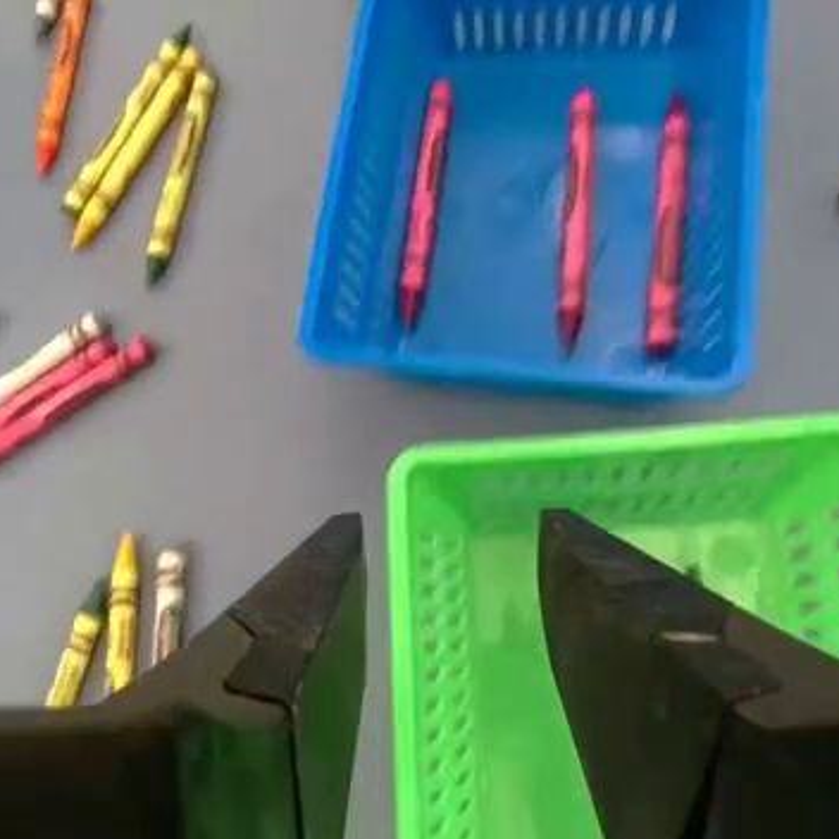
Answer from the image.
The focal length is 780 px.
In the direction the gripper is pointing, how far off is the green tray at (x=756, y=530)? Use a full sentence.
Along where the gripper points, the separation between its tips and the green tray at (x=756, y=530) is 9.6 cm.
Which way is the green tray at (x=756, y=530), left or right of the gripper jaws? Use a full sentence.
With the gripper as reference, the green tray at (x=756, y=530) sits to the right.
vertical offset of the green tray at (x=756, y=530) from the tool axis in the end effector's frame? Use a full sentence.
In the gripper's frame, the vertical correction needed to align with the green tray at (x=756, y=530) is 4.7 cm down.
